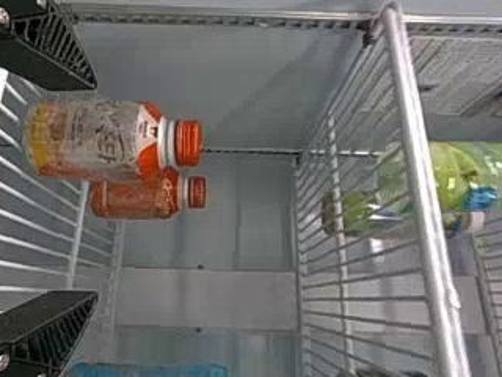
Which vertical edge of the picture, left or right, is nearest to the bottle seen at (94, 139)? left
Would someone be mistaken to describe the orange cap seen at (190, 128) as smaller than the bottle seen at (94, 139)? no
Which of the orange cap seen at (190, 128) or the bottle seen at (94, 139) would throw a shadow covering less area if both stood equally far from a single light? the orange cap
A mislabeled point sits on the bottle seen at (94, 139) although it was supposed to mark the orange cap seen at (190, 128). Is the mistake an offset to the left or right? left
